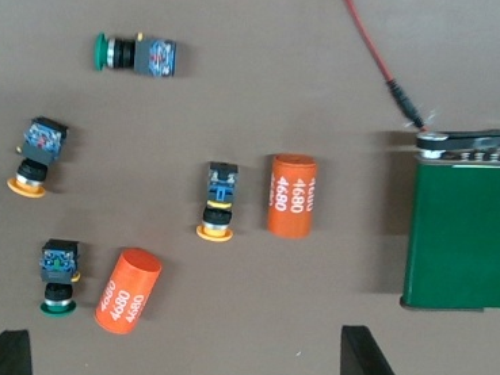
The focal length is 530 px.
Moving forward 30 in along where it's aimed, does the hand stay short of the orange cylinder near (138, 267)? (Y/N)

N.

Could you tell me how far to the left or right the orange cylinder near (138, 267) is from the fingers (inches)?

left: 3.1

